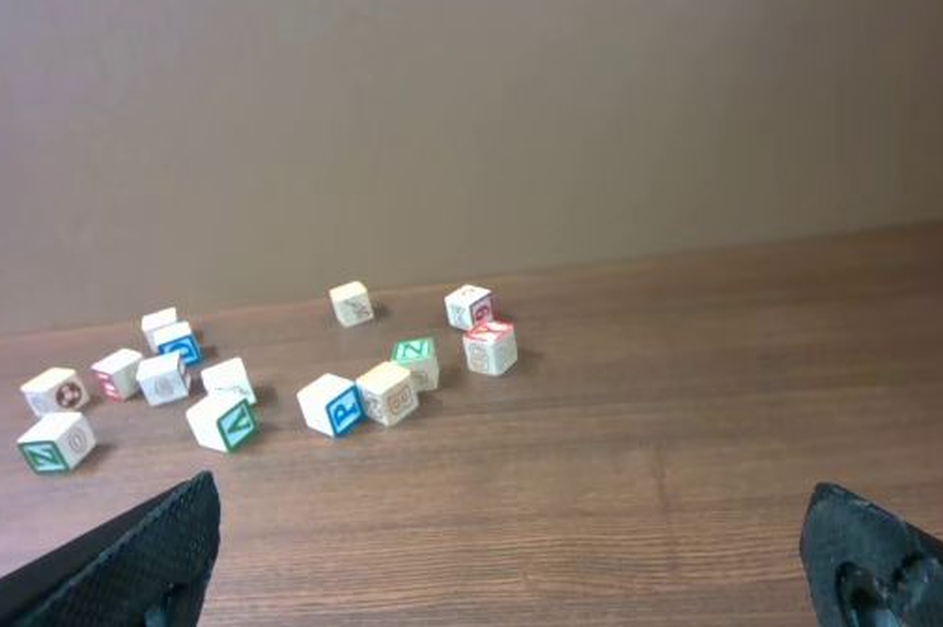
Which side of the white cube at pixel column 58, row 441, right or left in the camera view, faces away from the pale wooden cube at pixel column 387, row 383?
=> left
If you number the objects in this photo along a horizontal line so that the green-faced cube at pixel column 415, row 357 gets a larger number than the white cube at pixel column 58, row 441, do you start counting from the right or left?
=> left
